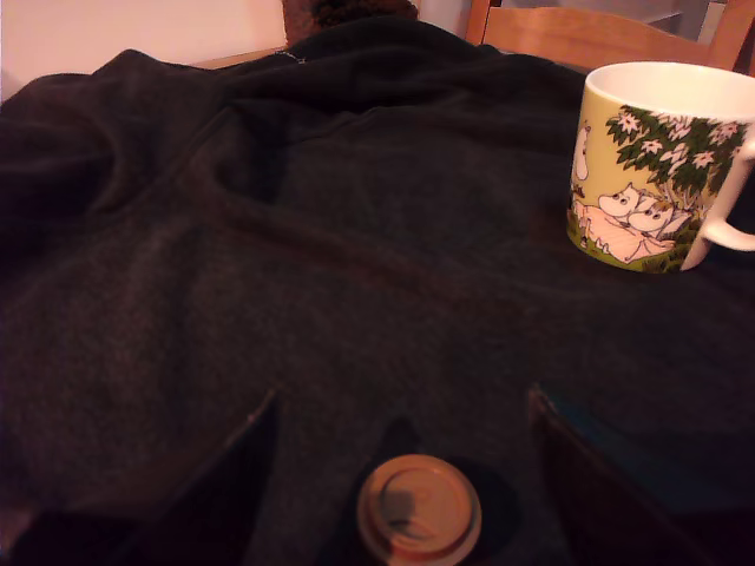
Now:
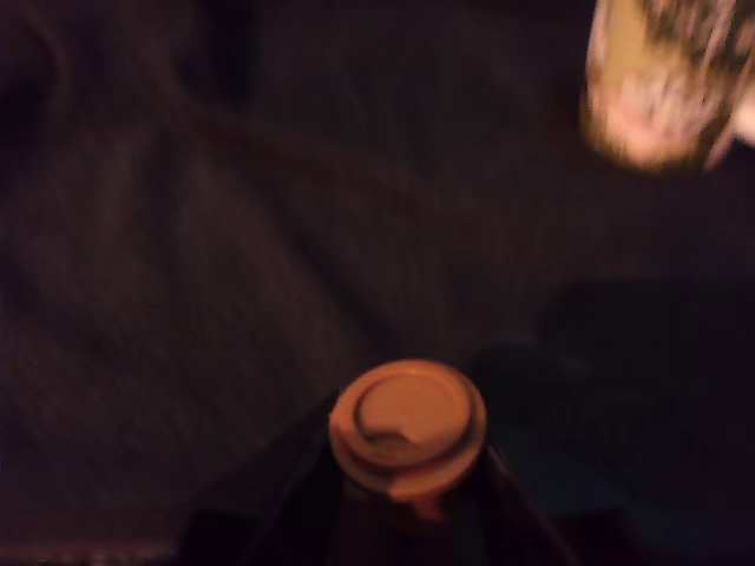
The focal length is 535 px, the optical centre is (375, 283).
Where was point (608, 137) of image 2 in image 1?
[592, 238]
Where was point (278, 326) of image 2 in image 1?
[285, 378]
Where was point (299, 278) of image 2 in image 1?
[308, 340]
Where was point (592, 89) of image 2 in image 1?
[576, 201]
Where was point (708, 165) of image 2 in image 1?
[684, 265]
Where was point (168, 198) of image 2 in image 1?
[197, 271]
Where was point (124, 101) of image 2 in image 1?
[169, 195]
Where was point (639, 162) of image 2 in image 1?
[622, 258]
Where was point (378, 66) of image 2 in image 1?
[392, 180]
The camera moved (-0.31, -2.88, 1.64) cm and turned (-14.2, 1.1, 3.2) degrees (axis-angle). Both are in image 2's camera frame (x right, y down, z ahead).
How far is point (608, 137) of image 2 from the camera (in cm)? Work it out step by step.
Match in image 1: (592, 238)
Lens distortion: small
Corrected for the turn = (592, 238) rotated by (14.2, -1.1, -3.2) degrees = (585, 87)
Disparity in y = 87 − 137 = -50 px
Pixels from centre = 87 − 283 = -196 px
Depth = (focal length × move down − pixels from centre × move ahead) ÷ disparity = (535 × (-2.88) − (-196) × 1.64) ÷ (-50) = (-1540.8 − (-321.44)) ÷ (-50) = -1219.36 ÷ (-50) = 24.4 cm
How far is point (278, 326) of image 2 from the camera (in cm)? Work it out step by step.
Match in image 1: (285, 378)
Lens distortion: small
Corrected for the turn = (285, 378) rotated by (14.2, -1.1, -3.2) degrees = (277, 250)
Disparity in y = 250 − 326 = -76 px
Pixels from centre = 250 − 283 = -33 px
Depth = (focal length × move down − pixels from centre × move ahead) ÷ disparity = (535 × (-2.88) − (-33) × 1.64) ÷ (-76) = (-1540.8 − (-54.12)) ÷ (-76) = -1486.68 ÷ (-76) = 19.6 cm
